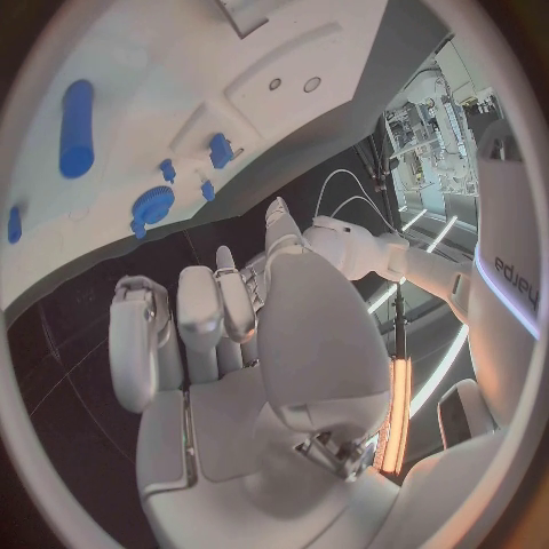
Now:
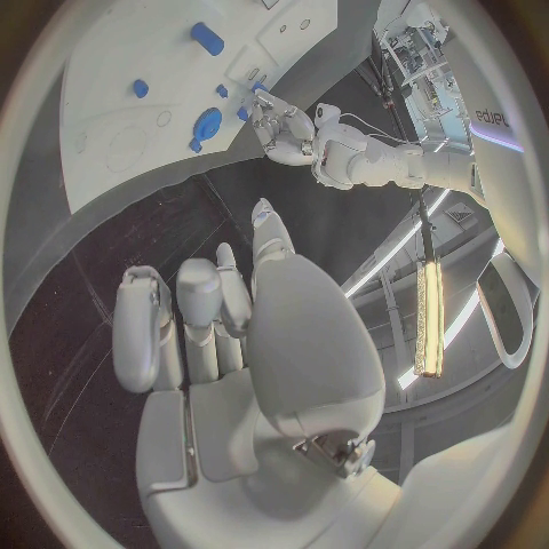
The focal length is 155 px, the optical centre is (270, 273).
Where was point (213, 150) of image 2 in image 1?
[171, 221]
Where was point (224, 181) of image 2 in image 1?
[197, 228]
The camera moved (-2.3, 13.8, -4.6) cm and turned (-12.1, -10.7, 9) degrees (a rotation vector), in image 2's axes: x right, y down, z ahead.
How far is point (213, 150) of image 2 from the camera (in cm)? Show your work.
In image 1: (171, 221)
Lens distortion: too large to triangulate
Estimated depth ≈ 33.8 cm
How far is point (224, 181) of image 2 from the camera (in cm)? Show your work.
In image 1: (197, 228)
Lens distortion: too large to triangulate
Estimated depth ≈ 91.6 cm
